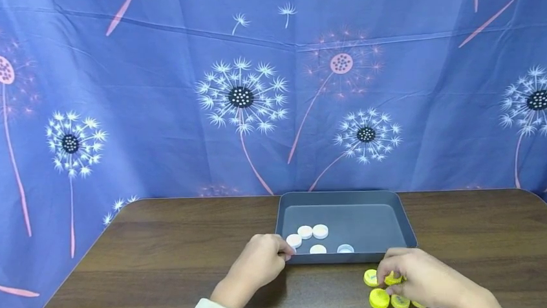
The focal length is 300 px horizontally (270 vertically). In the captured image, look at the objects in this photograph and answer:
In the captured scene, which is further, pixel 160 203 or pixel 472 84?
pixel 160 203

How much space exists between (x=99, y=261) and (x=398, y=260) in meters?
0.56

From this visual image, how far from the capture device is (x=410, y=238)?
23.42 inches

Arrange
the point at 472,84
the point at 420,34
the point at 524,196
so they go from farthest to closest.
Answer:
1. the point at 524,196
2. the point at 472,84
3. the point at 420,34

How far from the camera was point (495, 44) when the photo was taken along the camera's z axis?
50.8 cm

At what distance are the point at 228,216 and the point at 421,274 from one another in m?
0.45

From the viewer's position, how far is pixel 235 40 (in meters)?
0.55

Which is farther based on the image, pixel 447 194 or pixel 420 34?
pixel 447 194

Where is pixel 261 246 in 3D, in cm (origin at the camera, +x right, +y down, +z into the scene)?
(-1.7, 15.9, 47.6)

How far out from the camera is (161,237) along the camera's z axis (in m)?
0.68

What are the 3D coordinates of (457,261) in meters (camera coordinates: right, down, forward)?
(0.348, 0.227, 0.532)

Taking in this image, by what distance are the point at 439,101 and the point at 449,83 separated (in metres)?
0.04

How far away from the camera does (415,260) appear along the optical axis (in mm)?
402

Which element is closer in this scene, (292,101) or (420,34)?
(420,34)

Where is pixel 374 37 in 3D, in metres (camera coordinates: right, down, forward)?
(0.183, -0.235, 0.517)

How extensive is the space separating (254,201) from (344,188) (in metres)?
0.22

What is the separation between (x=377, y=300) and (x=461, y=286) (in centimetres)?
15.9

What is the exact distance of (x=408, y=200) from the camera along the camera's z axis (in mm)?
701

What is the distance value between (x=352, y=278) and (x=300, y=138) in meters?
0.32

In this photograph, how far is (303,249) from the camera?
58.4 cm

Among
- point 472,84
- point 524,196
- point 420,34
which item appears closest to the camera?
point 420,34

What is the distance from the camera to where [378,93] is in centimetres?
57.9

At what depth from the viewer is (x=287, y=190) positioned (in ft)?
2.45
